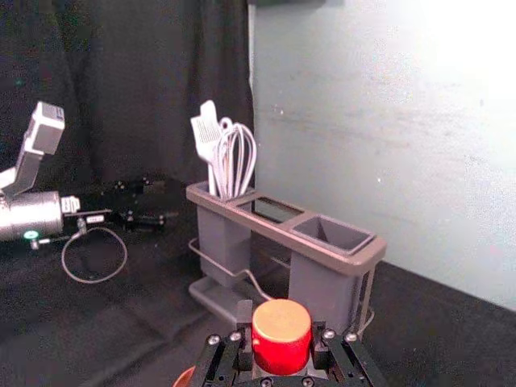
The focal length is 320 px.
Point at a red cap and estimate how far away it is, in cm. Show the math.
Pixel: (282, 322)
Endpoints: (252, 337), (310, 337)
Span in the image = 310 - 252 = 58 px
Real span ≈ 2.4 cm
Distance = focal length × real span / span in the image = 320 × 2.4 / 58 = 13.2 cm
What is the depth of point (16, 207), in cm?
37.4
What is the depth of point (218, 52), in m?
0.916
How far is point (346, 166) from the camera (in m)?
0.868
